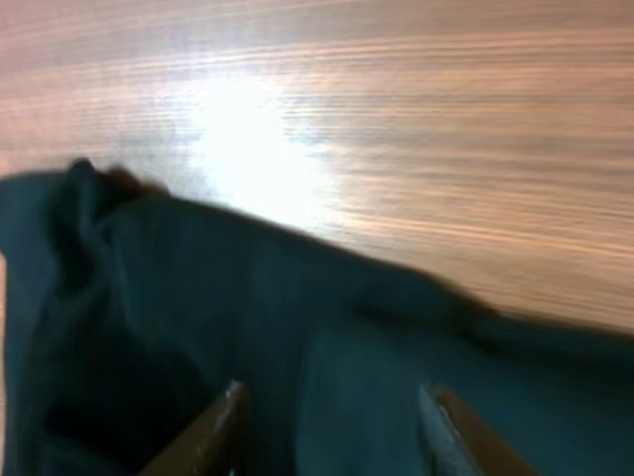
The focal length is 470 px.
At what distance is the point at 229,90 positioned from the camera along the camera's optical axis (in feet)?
0.680

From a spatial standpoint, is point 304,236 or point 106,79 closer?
point 304,236

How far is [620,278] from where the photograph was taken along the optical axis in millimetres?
142

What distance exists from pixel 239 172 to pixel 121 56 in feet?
0.303

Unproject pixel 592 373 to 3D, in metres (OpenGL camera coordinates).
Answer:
(0.086, -0.042, -0.142)

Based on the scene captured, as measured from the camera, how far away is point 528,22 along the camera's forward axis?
15.2 centimetres

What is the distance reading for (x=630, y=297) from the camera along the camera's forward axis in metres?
0.141

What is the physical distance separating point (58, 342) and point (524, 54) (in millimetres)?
217

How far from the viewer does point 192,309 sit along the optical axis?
0.201 m

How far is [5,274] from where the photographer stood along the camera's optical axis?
25.6cm

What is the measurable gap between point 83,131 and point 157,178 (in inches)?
2.24

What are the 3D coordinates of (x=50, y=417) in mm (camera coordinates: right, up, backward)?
(-103, -70, -190)

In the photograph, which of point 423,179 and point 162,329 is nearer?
point 423,179

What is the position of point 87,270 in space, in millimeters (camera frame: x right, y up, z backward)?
(-105, -15, -223)

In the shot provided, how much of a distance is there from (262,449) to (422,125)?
13.9cm

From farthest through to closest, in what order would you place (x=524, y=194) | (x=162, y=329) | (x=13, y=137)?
(x=13, y=137) > (x=162, y=329) > (x=524, y=194)

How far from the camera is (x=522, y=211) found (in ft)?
0.506

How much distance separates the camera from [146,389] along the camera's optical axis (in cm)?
20.4

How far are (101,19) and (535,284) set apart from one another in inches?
9.36

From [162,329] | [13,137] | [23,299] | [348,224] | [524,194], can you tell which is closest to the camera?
[524,194]

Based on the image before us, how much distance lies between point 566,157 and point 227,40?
0.147m

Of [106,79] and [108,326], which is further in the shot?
[106,79]

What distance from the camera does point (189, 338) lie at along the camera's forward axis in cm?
20.2
